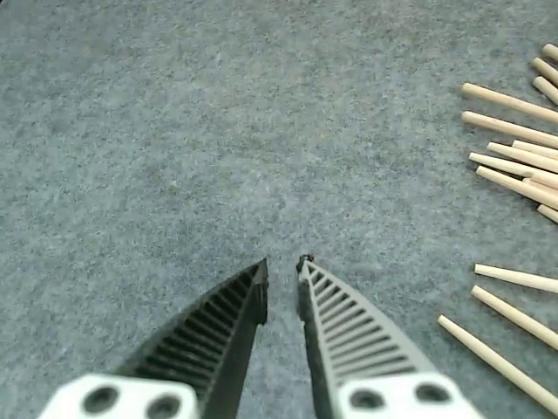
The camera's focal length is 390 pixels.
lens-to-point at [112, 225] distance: 9.8 inches.
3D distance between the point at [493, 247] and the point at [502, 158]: 2.0 inches.
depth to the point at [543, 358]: 6.4 inches.
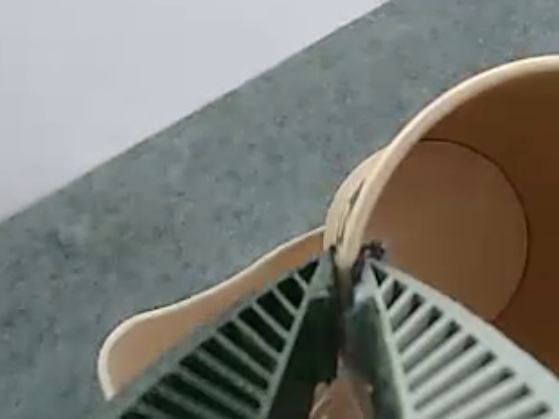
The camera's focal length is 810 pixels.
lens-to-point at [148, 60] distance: 20.3 inches.
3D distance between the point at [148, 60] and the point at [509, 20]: 10.4 inches.
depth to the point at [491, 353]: 3.9 inches.
